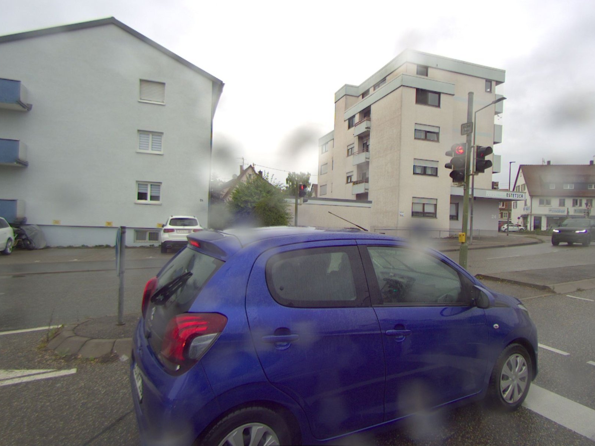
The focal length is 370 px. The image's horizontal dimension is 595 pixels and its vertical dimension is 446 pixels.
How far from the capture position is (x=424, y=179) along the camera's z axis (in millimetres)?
29812

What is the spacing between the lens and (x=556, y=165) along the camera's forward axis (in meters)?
69.3

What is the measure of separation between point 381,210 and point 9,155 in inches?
975

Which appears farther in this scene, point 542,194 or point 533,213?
point 533,213

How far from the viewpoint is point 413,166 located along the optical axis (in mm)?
29945

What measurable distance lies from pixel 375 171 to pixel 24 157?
2471 centimetres

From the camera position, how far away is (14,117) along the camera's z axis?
18128mm

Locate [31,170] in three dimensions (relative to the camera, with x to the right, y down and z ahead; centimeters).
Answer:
(-1303, -250, 1837)

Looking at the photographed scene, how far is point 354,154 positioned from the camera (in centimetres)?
3517

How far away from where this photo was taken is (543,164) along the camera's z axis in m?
70.3

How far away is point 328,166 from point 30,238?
3556 centimetres

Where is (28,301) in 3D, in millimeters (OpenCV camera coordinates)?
(-13045, 3685, 18139)

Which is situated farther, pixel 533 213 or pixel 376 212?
pixel 533 213

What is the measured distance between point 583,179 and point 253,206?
7275cm

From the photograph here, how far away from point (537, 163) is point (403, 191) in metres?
57.6

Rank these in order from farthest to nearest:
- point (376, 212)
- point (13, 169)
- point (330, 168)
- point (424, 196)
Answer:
point (330, 168) > point (376, 212) > point (424, 196) > point (13, 169)

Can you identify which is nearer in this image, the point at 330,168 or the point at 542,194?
the point at 330,168

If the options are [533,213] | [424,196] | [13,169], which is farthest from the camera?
[533,213]

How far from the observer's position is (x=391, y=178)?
97.7 ft

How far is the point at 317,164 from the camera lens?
52.0 metres

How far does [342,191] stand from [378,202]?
25.6ft

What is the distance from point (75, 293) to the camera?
1882 centimetres

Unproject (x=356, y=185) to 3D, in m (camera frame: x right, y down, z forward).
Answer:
(5.64, -3.48, 34.84)
